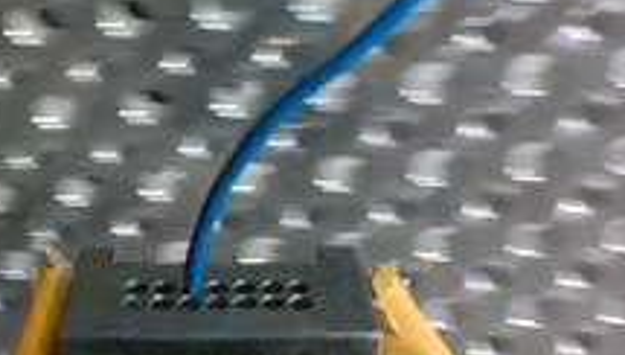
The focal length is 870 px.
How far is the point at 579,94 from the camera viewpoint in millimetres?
187

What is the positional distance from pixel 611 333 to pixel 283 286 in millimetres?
123

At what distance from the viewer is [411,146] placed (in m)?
0.193

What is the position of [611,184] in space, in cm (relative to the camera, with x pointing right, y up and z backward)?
(6.3, -0.2, -19.8)

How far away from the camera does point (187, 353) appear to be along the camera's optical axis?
11.2cm

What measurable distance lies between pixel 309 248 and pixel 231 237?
0.061 feet

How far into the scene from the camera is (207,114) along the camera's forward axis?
18.8 centimetres

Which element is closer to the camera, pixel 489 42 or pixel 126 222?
pixel 489 42

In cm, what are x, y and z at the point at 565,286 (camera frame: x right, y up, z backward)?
(5.8, -2.5, -21.1)

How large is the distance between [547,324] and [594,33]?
0.239ft

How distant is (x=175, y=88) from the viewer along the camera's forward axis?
0.607 ft

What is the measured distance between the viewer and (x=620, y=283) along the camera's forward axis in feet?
0.692

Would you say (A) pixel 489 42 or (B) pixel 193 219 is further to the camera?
(B) pixel 193 219

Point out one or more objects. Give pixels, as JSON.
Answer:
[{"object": "blue cable", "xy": [367, 45]}]

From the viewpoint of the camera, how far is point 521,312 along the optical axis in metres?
0.215

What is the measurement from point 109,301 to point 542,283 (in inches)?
4.87

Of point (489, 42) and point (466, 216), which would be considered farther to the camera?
point (466, 216)

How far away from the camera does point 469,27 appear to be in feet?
0.588
